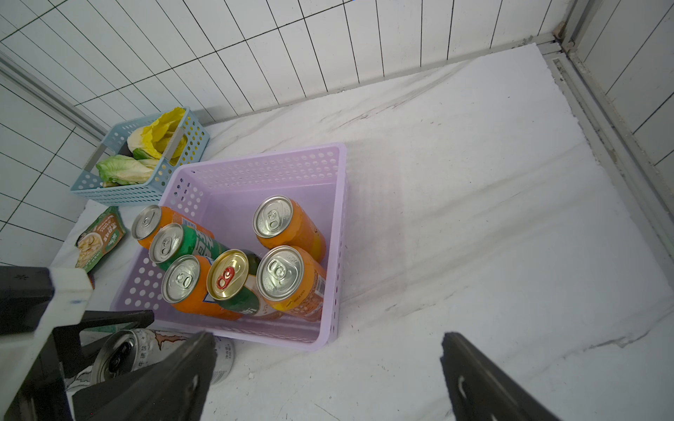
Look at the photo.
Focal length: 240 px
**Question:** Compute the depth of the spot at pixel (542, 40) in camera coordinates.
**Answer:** I'd say 43.7 centimetres.

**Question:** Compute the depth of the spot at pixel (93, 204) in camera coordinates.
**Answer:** I'd say 64.5 centimetres.

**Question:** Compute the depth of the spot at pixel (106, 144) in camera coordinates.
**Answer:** I'd say 61.4 centimetres.

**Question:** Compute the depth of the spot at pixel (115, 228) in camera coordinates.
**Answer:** I'd say 54.3 centimetres.

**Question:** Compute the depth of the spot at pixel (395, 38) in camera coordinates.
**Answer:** I'd say 46.3 centimetres.

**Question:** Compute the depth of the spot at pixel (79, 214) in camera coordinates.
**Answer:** I'd say 67.8 centimetres.

